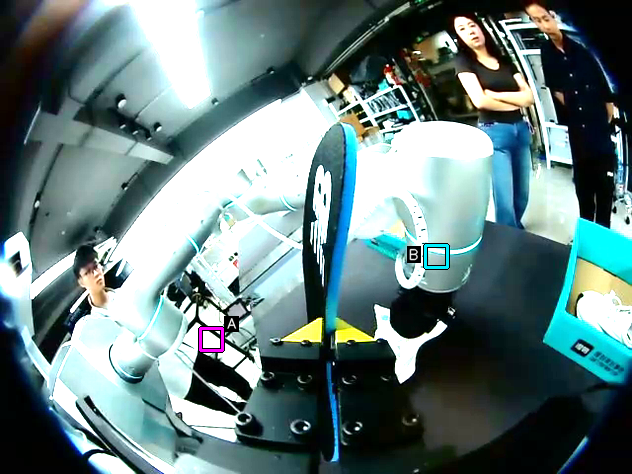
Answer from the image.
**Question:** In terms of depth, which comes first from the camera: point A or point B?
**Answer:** Point B.

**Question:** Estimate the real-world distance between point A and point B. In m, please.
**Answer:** About 3.39 m.

